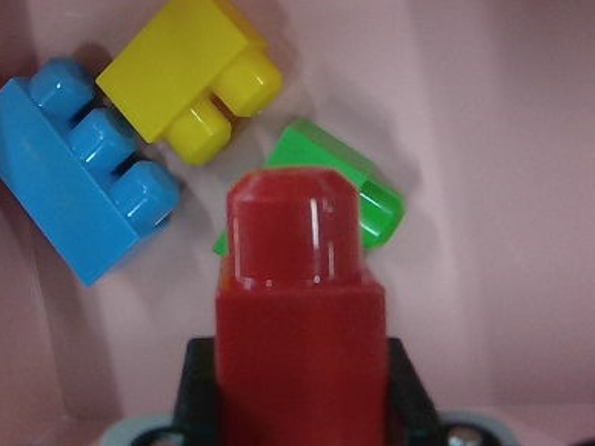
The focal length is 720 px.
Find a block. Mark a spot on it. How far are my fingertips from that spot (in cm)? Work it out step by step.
Where the fingertips would meet: at (294, 380), depth ≈ 16.0 cm
Block: at (62, 153), depth ≈ 32.2 cm
Ahead = object depth - fingertip depth = 32.2 - 16.0 = 16.2 cm
Right of the fingertips ≈ -9.2 cm
Down from the fingertips ≈ -4.4 cm
Total distance = sqrt(ahead^2 + right^2 + down^2) = sqrt(16.2^2 + (-9.2)^2 + (-4.4)^2) = 19.1 cm
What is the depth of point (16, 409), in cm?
33.9
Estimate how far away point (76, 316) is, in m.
0.364
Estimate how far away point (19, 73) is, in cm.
36.3
